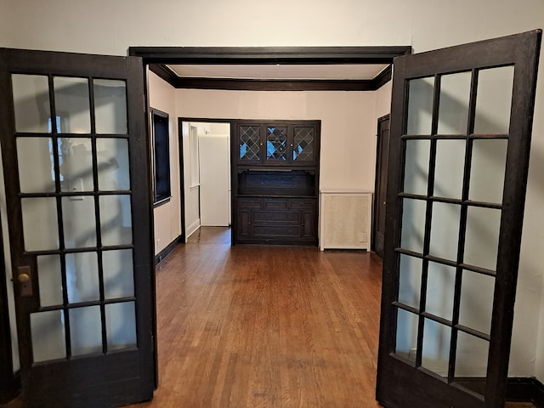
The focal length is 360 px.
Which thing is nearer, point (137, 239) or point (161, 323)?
point (137, 239)

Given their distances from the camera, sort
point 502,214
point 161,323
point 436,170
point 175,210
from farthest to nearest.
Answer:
1. point 175,210
2. point 161,323
3. point 436,170
4. point 502,214

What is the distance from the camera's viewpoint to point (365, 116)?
6066 mm

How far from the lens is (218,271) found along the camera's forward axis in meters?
4.92

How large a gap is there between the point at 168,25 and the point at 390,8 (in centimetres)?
131

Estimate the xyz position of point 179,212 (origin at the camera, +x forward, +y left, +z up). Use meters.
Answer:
(6.33, 1.63, -0.14)

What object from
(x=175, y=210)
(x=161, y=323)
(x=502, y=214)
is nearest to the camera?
(x=502, y=214)

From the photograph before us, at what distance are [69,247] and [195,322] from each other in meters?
1.65

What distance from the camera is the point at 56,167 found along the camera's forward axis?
2021 millimetres

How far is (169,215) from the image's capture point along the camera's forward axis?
227 inches

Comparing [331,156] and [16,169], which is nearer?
[16,169]

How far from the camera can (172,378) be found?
2566 mm

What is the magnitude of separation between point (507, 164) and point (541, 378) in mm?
1572

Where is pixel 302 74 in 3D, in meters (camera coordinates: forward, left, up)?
(5.55, -0.47, 2.01)

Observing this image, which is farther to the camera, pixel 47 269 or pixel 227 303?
pixel 227 303

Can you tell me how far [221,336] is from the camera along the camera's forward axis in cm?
318

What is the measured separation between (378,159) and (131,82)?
4.53 metres

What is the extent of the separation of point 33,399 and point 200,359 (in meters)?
1.10

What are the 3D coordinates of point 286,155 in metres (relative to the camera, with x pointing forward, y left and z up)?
(6.16, -0.26, 0.83)

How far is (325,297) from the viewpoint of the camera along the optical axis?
13.3ft

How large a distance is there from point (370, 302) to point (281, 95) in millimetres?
3701

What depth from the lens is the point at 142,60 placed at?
6.81 ft

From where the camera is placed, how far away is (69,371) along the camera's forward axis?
7.11 ft
